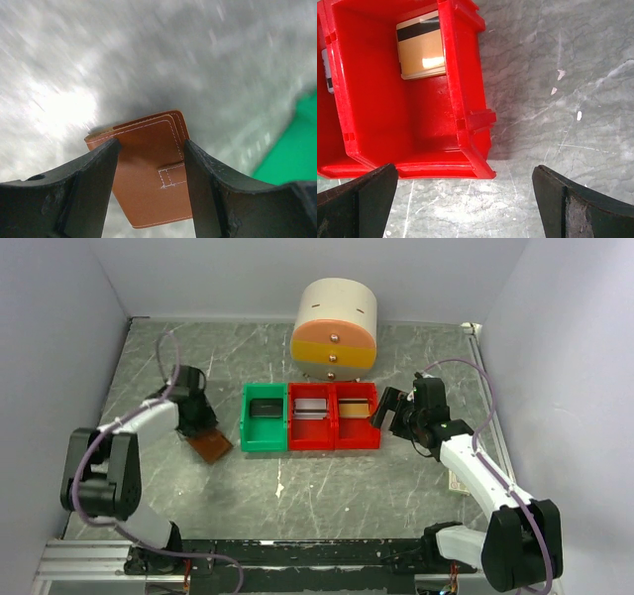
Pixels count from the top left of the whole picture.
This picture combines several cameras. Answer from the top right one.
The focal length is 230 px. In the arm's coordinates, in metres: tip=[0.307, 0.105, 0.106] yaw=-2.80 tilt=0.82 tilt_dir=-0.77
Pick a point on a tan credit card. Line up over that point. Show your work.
Tan credit card: at (420, 44)
Where the gripper would land: (510, 142)
Error right in the picture ≈ -0.095 m
Error up in the picture ≈ 0.100 m
Picture right, in the arm's axes = (cos(yaw), sin(yaw)) = (cos(-2.80), sin(-2.80)) = (-0.942, -0.335)
Picture up, in the arm's axes = (-sin(yaw), cos(yaw)) = (0.335, -0.942)
Move = error right × picture right + error up × picture up = -0.095 × (-0.942, -0.335) + 0.100 × (0.335, -0.942) = (0.123, -0.062) m
New position = tip + move = (0.307, 0.105) + (0.123, -0.062) = (0.430, 0.043) m
Distance to move = √(0.123² + (-0.062)²) = 0.138 m
Already lined up (within 0.02 m)? 0.138 ≥ 0.02, so no
